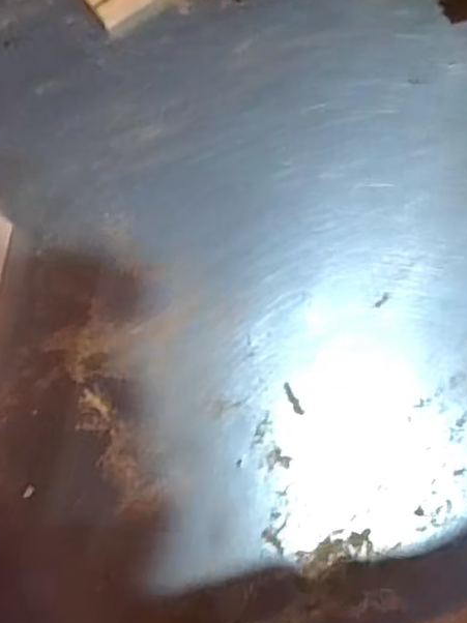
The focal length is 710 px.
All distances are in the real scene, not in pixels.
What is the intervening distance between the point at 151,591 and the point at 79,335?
0.195 m

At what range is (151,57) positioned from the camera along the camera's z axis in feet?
1.898

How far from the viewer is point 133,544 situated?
52.7cm

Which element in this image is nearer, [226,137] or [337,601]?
[337,601]

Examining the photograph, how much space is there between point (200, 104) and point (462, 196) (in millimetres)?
223

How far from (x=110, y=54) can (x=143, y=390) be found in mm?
265

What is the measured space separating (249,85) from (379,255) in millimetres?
172

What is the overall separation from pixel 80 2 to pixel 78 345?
0.270 meters

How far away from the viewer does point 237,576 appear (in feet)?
1.702

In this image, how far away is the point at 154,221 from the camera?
56.8cm

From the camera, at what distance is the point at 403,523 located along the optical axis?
529mm

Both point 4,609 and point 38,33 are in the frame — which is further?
point 38,33

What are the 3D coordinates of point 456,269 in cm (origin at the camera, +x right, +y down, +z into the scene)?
(17.7, -3.3, 55.4)

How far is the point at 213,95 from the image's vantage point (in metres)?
0.578

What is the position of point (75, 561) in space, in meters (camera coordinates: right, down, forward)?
(-0.114, 0.183, 0.526)

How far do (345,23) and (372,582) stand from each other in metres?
0.443

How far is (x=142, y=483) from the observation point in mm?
533

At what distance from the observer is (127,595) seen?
0.520 metres

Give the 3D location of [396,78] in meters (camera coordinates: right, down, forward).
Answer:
(0.134, -0.191, 0.581)

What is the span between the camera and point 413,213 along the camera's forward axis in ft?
1.865

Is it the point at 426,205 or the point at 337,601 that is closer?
the point at 337,601
